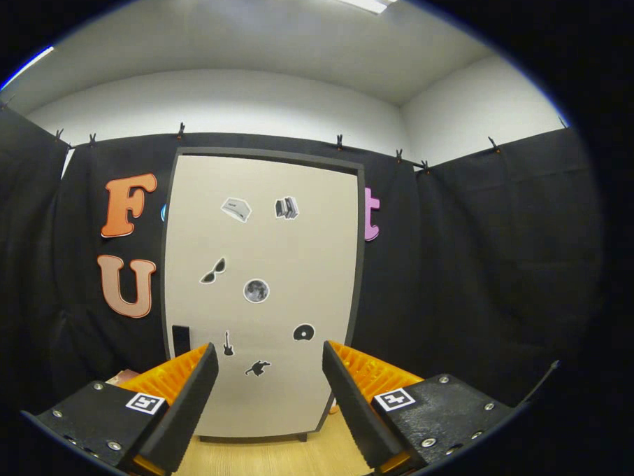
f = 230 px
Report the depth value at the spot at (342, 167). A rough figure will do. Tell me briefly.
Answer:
The depth is 17 inches.
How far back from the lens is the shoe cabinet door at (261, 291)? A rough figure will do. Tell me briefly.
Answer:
14 inches, roughly.
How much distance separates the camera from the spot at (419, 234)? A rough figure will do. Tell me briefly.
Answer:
Close to 48 inches.
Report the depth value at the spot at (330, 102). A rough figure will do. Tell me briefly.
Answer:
58 inches or so.
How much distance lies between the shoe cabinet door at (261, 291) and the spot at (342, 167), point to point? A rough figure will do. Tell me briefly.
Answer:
Close to 12 inches.
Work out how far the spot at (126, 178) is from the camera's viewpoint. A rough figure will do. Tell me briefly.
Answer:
It's about 27 inches away.
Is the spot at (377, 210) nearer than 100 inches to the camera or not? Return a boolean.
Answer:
true
